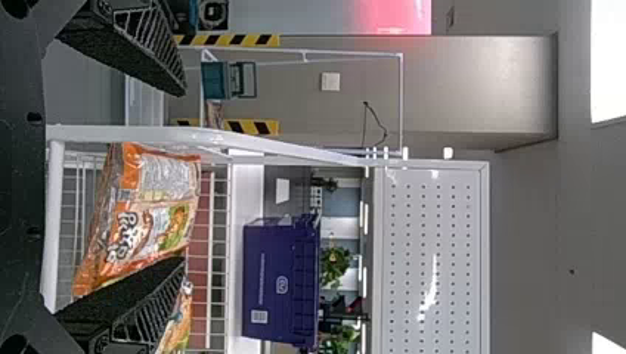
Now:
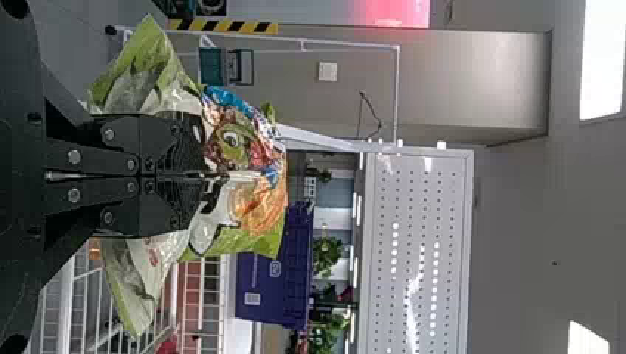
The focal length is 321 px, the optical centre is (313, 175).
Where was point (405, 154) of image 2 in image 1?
[412, 167]
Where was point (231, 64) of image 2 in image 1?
[233, 77]
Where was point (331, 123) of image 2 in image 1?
[335, 133]
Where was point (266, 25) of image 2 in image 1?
[268, 38]
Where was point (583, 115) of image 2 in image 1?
[595, 118]
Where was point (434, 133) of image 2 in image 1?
[440, 139]
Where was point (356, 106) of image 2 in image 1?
[360, 116]
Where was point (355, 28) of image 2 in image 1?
[356, 38]
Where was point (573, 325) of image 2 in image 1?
[596, 337]
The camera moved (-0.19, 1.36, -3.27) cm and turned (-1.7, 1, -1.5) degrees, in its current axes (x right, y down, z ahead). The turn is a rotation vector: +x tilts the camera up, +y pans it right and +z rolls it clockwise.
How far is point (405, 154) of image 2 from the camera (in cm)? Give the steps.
Same point in image 1: (412, 167)
Lens distortion: small
With the camera's turn undone = (412, 167) rotated by (1.7, -1, 1.5) degrees = (406, 160)
Parallax in y = 160 - 154 = 6 px, too small to triangulate
Depth ≈ 57.1 cm
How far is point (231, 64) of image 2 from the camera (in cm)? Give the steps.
Same point in image 1: (233, 77)
Lens distortion: small
With the camera's turn undone = (233, 77) rotated by (1.7, -1, 1.5) degrees = (229, 64)
Parallax in x = 229 - 231 = -2 px, too small to triangulate
Depth ≈ 181.7 cm
